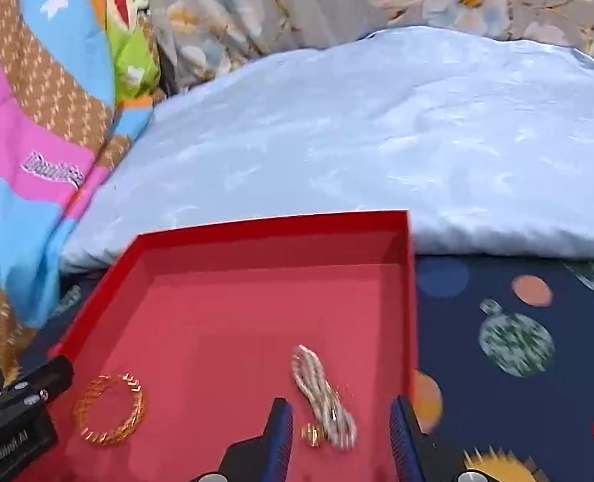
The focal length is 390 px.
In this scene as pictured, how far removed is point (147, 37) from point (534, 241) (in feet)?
3.045

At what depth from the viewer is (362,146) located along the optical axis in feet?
1.385

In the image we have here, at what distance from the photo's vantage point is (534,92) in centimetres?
57.2

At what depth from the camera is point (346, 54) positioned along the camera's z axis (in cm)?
88.6

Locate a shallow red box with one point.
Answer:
(401, 301)

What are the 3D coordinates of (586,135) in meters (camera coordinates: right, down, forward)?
(0.379, -0.167, 0.407)

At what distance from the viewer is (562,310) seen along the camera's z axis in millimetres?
228

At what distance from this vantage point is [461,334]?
232 mm

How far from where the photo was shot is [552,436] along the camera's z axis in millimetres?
158

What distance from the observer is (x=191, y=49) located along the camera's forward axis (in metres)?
0.992

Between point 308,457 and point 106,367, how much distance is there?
0.608 ft

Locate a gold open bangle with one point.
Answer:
(111,409)

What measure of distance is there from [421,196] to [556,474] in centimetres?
23.7

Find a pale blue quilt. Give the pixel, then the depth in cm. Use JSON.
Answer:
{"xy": [432, 144], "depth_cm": 40.3}

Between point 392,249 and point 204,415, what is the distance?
0.183m

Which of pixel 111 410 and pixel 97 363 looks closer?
pixel 111 410

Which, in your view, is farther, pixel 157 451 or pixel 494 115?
pixel 494 115

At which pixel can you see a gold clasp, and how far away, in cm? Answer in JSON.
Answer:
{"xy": [313, 434], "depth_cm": 18.9}

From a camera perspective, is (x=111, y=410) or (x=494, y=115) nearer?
(x=111, y=410)

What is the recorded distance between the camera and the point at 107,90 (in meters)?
0.614

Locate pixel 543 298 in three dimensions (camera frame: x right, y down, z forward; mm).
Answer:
(180, 36, 241)
